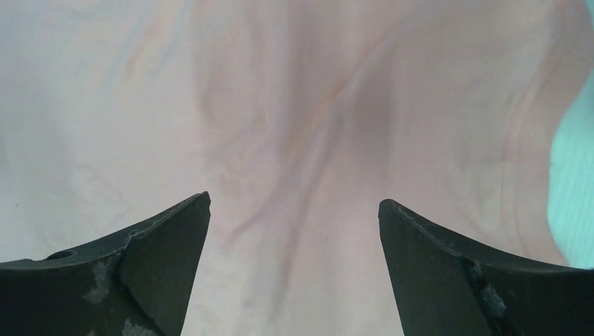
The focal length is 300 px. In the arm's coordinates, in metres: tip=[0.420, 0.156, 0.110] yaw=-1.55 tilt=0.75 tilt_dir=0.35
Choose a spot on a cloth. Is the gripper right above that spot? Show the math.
Cloth: at (312, 108)
Going straight down, the gripper lands at: (329, 170)
Offset right in the picture ≈ -0.014 m
Offset up in the picture ≈ 0.048 m
Picture right, in the arm's axes = (cos(yaw), sin(yaw)) = (cos(-1.55), sin(-1.55)) = (0.021, -1.000)
Picture up, in the arm's axes = (-sin(yaw), cos(yaw)) = (1.000, 0.021)
Move = offset right × picture right + offset up × picture up = -0.014 × (0.021, -1.000) + 0.048 × (1.000, 0.021) = (0.048, 0.015) m
New position = tip + move = (0.420, 0.156) + (0.048, 0.015) = (0.468, 0.171) m
Length of the move = √(0.048² + 0.015²) = 0.050 m
Lined up (within 0.02 m)? 0.050 ≥ 0.02, so no
